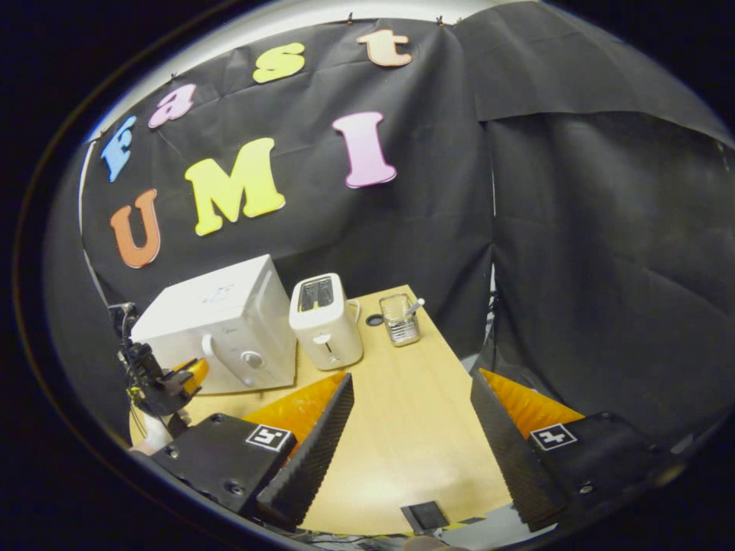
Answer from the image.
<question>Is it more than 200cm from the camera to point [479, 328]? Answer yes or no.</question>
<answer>No.</answer>
